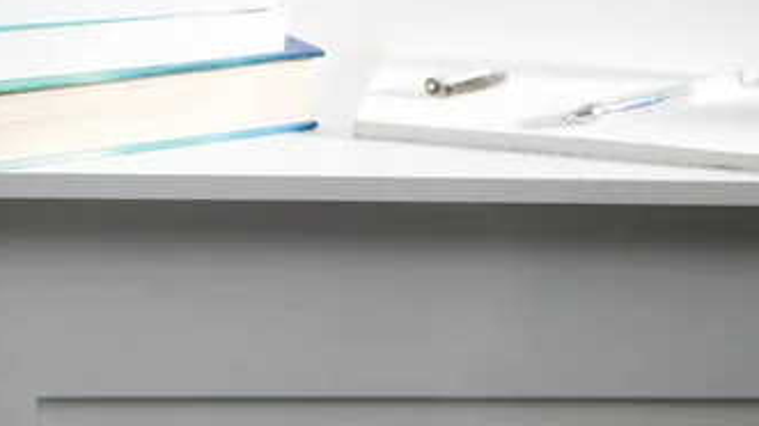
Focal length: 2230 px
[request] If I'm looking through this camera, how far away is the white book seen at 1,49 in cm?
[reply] 93.8 cm
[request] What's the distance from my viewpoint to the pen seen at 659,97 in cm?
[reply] 105.4 cm
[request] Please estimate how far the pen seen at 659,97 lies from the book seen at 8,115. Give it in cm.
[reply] 31.9 cm
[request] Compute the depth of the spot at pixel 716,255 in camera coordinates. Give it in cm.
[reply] 100.6 cm
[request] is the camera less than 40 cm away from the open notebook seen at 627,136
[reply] Nope
